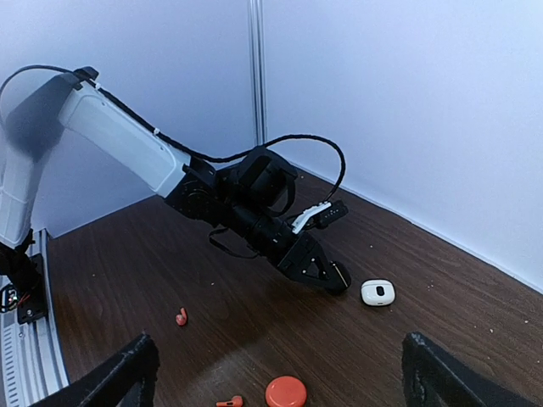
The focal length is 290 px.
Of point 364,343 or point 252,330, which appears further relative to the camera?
point 252,330

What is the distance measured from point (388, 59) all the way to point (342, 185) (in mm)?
343

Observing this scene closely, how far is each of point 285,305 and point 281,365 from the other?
0.105 meters

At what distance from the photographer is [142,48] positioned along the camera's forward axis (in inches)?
23.31

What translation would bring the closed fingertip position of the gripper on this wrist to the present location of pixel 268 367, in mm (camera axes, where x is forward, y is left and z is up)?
(245, 11, -165)

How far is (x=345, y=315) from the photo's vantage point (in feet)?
1.333

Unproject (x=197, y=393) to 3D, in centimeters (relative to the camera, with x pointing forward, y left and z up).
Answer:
(30.1, 10.0, -24.4)

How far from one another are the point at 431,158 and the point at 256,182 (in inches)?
15.20

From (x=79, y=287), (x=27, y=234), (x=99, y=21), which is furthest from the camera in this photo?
(x=99, y=21)

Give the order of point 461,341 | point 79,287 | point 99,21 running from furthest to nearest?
point 99,21, point 79,287, point 461,341

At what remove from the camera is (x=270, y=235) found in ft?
1.303

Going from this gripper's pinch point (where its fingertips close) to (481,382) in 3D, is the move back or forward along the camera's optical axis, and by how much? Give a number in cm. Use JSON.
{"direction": "back", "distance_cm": 4.0}

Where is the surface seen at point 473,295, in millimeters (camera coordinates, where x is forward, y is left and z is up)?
(407, -351, -166)

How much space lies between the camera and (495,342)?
1.054ft

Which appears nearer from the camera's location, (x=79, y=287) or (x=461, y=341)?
(x=461, y=341)

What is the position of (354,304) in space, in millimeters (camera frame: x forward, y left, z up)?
(421, -124, -162)

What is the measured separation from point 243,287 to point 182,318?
114mm

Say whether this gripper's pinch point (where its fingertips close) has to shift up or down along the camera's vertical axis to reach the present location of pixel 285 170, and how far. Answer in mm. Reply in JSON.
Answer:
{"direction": "up", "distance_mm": 95}

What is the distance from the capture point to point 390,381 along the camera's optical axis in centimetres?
30.6

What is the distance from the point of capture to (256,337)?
1.239 feet

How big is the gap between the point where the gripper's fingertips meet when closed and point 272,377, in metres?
0.290

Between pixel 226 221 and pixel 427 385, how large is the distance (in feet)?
1.132

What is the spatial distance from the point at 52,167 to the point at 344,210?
668 millimetres

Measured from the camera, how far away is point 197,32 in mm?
666

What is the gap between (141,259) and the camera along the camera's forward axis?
1.677 feet

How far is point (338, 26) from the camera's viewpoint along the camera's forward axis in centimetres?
57.8

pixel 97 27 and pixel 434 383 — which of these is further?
pixel 97 27
